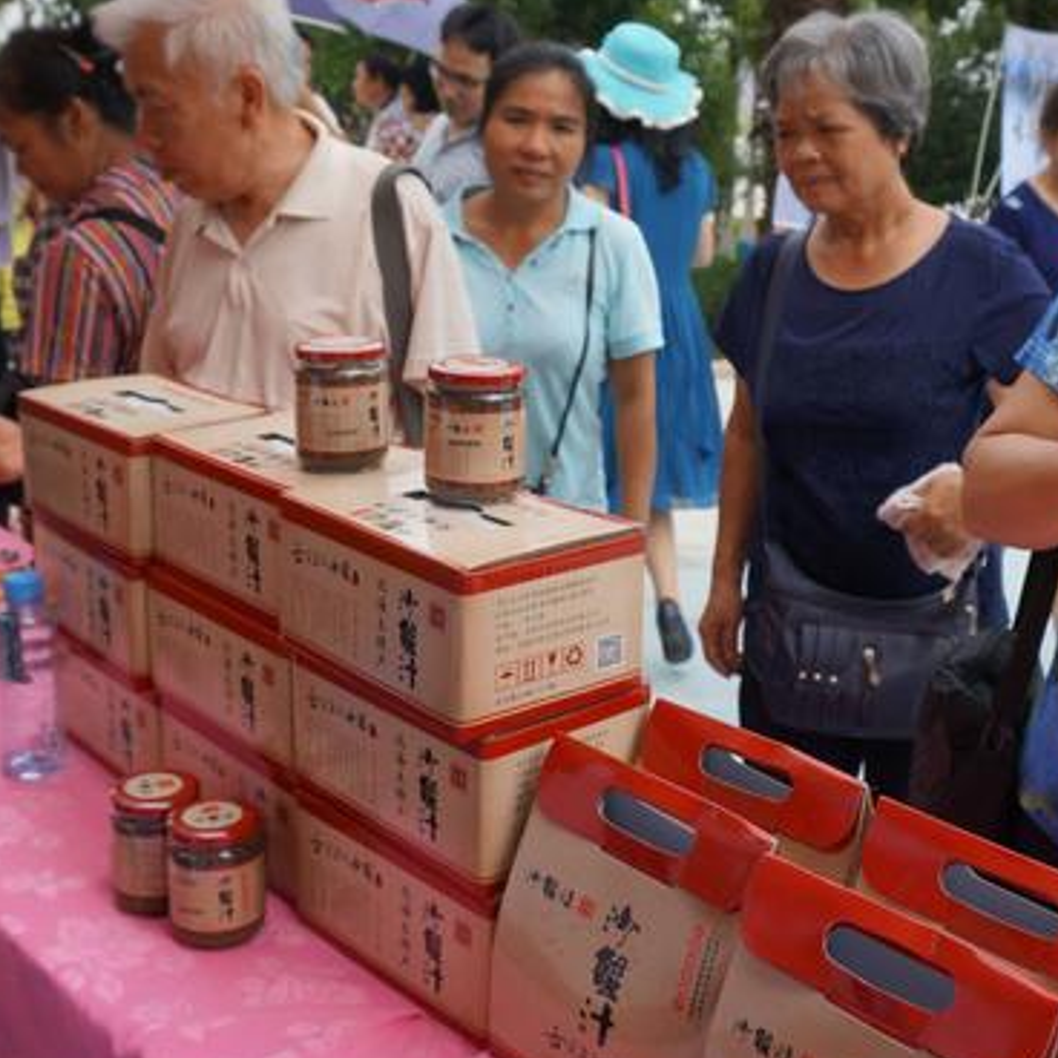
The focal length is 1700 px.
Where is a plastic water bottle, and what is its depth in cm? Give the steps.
Pixel: (27, 682)
Edges: (21, 570), (30, 780)
Size in pixels = √((30 - 21)² + (780 - 570)²) = 210 px
Physical size ≈ 18.6 cm
Depth = focal length × physical size / size in pixels = 1700 × 18.6 / 210 = 150.6 cm
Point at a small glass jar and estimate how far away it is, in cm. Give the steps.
Pixel: (217, 875)
Edges: (211, 944), (222, 800)
Size in pixels = √((222 - 211)² + (944 - 800)²) = 144 px
Physical size ≈ 10.1 cm
Depth = focal length × physical size / size in pixels = 1700 × 10.1 / 144 = 119.2 cm
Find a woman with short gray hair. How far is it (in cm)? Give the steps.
Pixel: (852, 403)
Edges: (829, 760), (881, 12)
Size in pixels = √((881 - 829)² + (760 - 12)²) = 750 px
Physical size ≈ 79.3 cm
Depth = focal length × physical size / size in pixels = 1700 × 79.3 / 750 = 179.7 cm
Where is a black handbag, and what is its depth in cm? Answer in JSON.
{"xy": [1013, 654], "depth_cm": 133.3}
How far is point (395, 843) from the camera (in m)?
1.139
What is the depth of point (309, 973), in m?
1.176
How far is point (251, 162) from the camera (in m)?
1.775
